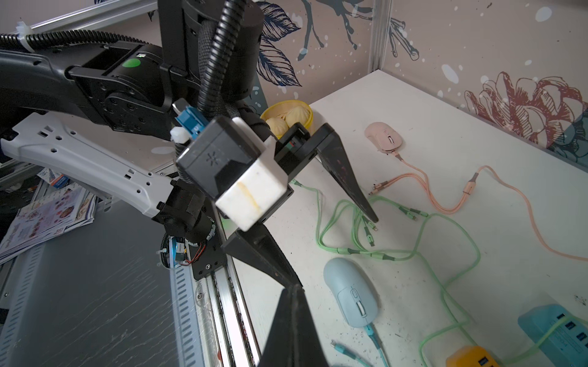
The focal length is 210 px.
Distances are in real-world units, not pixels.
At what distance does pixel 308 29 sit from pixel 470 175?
0.57 m

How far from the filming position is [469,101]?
0.59 meters

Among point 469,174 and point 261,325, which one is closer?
point 261,325

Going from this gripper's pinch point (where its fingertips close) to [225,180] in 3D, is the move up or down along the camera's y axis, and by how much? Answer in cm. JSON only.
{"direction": "up", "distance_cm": 5.1}

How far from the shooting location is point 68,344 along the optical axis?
40.4cm

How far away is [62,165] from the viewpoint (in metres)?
0.29

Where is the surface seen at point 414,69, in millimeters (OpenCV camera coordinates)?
(410, -350, 692)

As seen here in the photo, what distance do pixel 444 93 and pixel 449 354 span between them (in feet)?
2.11

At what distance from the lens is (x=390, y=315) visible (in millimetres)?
339

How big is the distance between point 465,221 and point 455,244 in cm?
5.4

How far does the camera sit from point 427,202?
1.439 ft

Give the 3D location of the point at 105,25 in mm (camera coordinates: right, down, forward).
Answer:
(-381, -295, 418)

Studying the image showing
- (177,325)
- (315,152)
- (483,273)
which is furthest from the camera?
(177,325)

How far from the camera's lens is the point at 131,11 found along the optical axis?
0.42 meters

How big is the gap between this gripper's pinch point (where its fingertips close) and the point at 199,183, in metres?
0.07

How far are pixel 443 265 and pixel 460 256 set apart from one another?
37 mm

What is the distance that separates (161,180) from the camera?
14.77 inches

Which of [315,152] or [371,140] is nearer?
[315,152]

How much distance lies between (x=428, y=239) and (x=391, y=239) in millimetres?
67

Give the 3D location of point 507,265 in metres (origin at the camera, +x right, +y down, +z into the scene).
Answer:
(0.364, 0.134, 0.348)

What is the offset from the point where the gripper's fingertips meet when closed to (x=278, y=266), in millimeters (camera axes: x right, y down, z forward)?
(-13, 19, 87)

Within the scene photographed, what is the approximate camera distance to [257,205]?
98 millimetres

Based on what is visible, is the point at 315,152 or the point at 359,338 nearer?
the point at 315,152

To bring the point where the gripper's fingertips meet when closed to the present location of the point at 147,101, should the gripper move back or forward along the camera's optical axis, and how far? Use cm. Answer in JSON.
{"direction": "forward", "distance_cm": 8.5}

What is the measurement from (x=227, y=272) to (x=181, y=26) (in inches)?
16.17

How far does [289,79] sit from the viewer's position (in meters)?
0.70

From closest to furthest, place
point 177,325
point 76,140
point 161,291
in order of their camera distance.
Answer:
point 76,140 → point 177,325 → point 161,291
